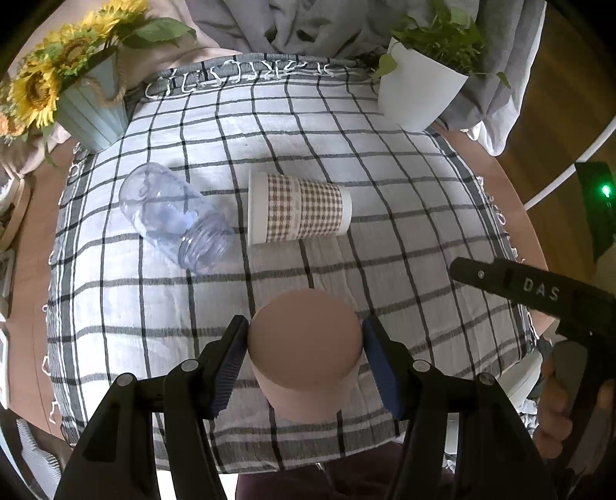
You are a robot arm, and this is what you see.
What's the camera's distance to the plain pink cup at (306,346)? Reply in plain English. Looking through the camera, the plain pink cup at (306,346) is about 0.098 m away.
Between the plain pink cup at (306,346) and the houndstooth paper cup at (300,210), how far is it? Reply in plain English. As the crow flies, the houndstooth paper cup at (300,210) to the plain pink cup at (306,346) is 0.129 m.
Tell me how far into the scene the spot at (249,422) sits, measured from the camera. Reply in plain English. The range from the camera to the spot at (249,422) is 0.179 m.
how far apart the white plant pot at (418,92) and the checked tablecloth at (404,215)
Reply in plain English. distance from the white plant pot at (418,92) to the checked tablecloth at (404,215) is roughly 0.216 m
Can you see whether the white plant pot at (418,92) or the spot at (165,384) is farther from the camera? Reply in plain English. Of the white plant pot at (418,92) and the spot at (165,384), the one sitting further away is the white plant pot at (418,92).
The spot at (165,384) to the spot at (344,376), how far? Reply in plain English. The spot at (344,376) lies at a distance from the spot at (165,384) of about 0.072 m.
